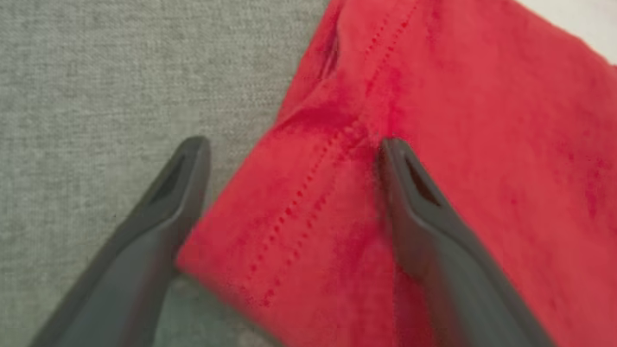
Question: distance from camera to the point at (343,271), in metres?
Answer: 0.093 m

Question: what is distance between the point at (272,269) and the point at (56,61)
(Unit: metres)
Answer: 0.070 m

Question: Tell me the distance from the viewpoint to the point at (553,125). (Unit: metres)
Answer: 0.121 m

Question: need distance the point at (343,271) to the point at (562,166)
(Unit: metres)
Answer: 0.069 m

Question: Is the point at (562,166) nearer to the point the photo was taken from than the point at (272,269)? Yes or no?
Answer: No

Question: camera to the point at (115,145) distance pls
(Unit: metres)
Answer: 0.091 m

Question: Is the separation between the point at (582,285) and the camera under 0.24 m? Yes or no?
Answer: Yes

